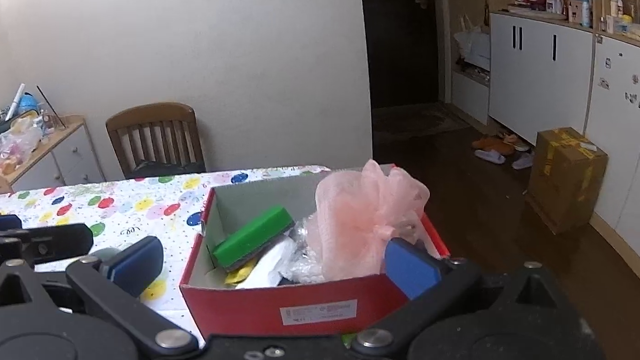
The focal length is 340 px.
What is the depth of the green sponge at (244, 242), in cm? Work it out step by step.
Actual size ~ 11.1 cm
Edges: (215, 265), (287, 212)
Apparent size = sqrt((287 - 215)**2 + (265 - 212)**2) = 89 px
Depth = focal length * actual size / apparent size = 340 * 11.1 / 89 = 42.4 cm
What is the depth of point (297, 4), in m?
1.213
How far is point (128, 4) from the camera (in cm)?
117.5
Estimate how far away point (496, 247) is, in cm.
129.3
